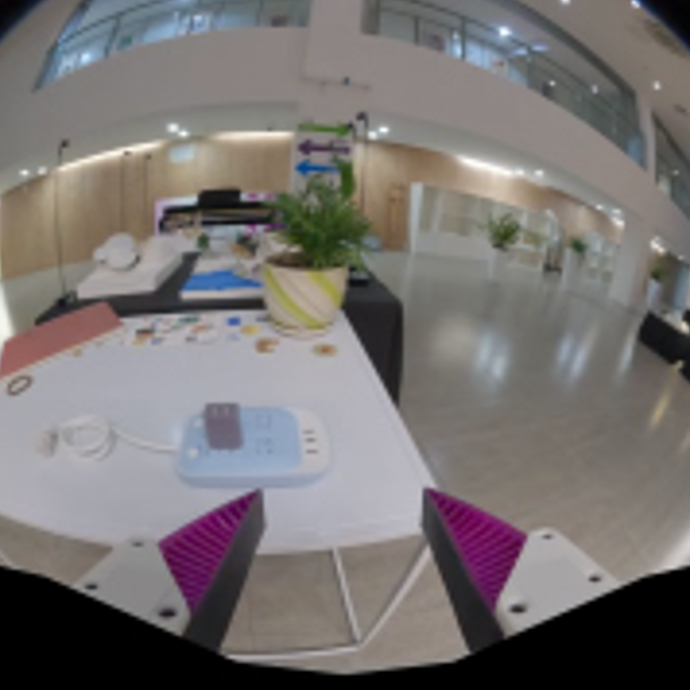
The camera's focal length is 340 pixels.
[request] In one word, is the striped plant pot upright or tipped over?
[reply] Upright
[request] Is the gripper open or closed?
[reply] It is open.
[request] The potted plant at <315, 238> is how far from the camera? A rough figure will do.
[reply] approximately 0.6m
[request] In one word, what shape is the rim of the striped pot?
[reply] Round
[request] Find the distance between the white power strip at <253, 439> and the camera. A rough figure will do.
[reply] approximately 0.4m
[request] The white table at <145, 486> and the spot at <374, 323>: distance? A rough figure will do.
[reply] approximately 0.8m
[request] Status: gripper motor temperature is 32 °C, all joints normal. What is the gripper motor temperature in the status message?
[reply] The gripper motor temperature is 32 °C.
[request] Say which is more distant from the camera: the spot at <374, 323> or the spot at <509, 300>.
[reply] the spot at <509, 300>
